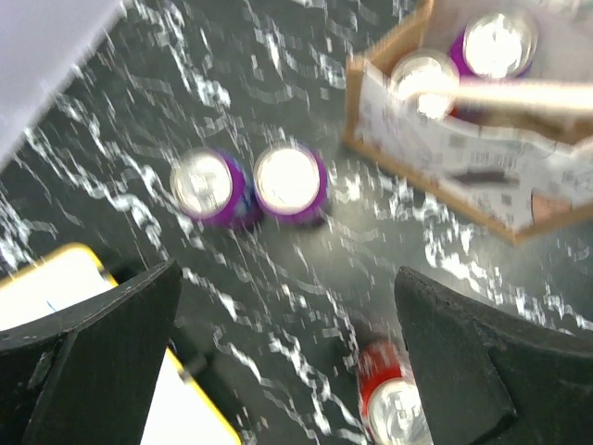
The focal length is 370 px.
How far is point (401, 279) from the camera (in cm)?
13.9
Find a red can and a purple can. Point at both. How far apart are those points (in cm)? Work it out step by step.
Red can: at (392, 414), depth ≈ 27.2 cm
Purple can: at (291, 173), depth ≈ 30.0 cm
Gap in the image plane ≈ 20.0 cm
Depth gap = 30.0 − 27.2 = 2.8 cm
Straight-line distance = √(gap in the image plane² + depth gap²) = √(20.0² + 2.8²) = 20.2 cm
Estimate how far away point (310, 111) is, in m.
0.42
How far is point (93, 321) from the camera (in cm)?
8.5
